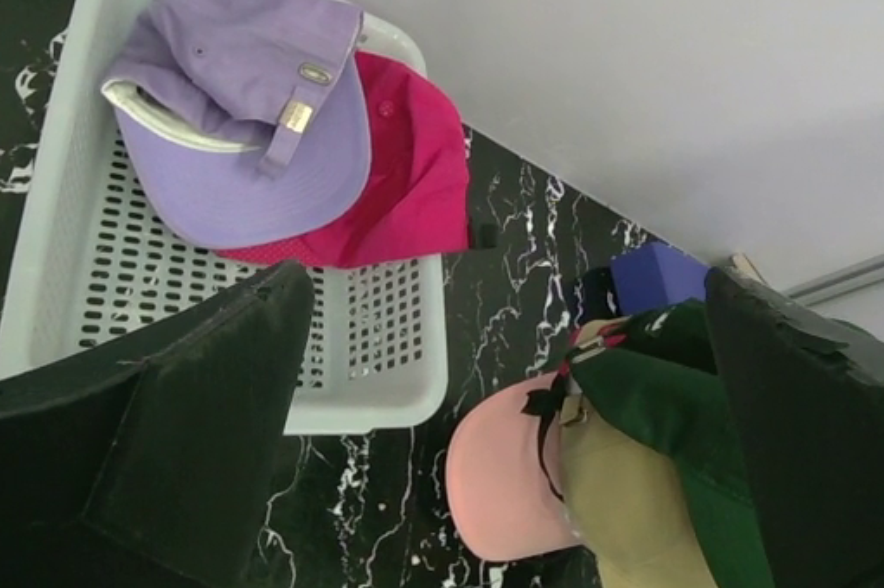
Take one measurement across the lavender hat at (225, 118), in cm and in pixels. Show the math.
Real span ≈ 16.6 cm
Opposite edges: (120, 125), (365, 111)
Apparent span = √((365 - 120)² + (125 - 111)²) = 245 px
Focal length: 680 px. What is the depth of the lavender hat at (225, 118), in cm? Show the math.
Distance = focal length · real span / apparent span = 680 · 16.6 / 245 = 46.1 cm
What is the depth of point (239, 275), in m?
0.516
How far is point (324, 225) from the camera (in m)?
0.524
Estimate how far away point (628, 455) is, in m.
0.424
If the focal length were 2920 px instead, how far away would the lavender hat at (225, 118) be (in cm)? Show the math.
Distance = focal length · real span / apparent span = 2920 · 16.6 / 245 = 197.8 cm
